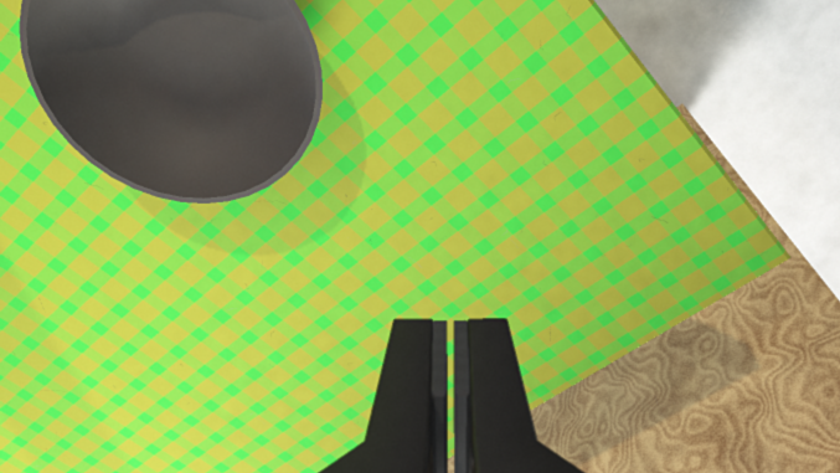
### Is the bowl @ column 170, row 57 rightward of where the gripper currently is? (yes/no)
no

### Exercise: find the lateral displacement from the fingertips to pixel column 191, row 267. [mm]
left by 148 millimeters

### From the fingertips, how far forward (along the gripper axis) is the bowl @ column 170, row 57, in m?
0.228 meters

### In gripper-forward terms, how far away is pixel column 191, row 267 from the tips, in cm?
23.0 centimeters

